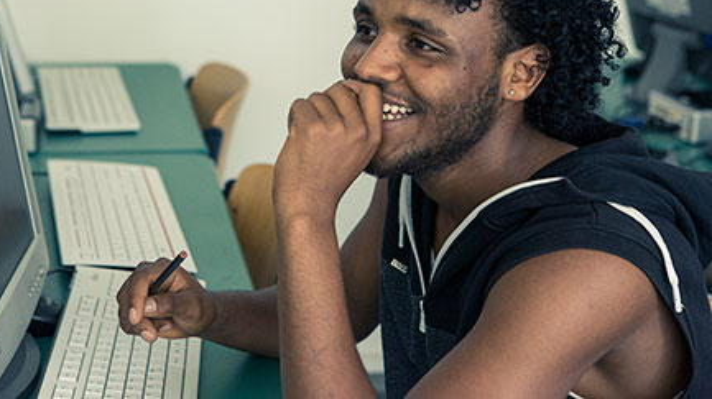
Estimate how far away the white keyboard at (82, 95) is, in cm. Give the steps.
Edge pixels: (40, 100), (132, 101)
Physical size ≈ 23.0 cm
Size in pixels = sqrt((132 - 40)^2 + (101 - 100)^2) = 92 px
Focal length ≈ 1100 px
Distance from the camera = focal length * physical size / size in pixels = 1100 * 23.0 / 92 = 275.0 cm
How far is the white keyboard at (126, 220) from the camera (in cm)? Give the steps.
Edge pixels: (54, 217), (177, 217)
Physical size ≈ 22.1 cm
Size in pixels = 177 - 54 = 123 px
Distance from the camera = focal length * physical size / size in pixels = 1100 * 22.1 / 123 = 197.6 cm
